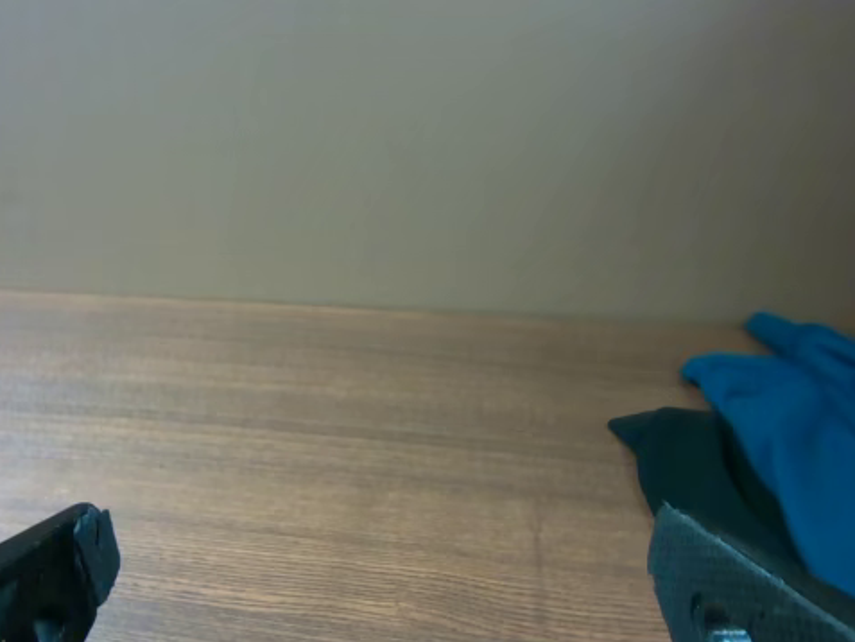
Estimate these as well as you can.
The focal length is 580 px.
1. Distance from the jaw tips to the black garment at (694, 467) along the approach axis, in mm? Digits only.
232
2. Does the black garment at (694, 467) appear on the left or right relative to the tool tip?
right
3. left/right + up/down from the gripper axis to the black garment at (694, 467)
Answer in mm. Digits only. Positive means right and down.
[200, 171]
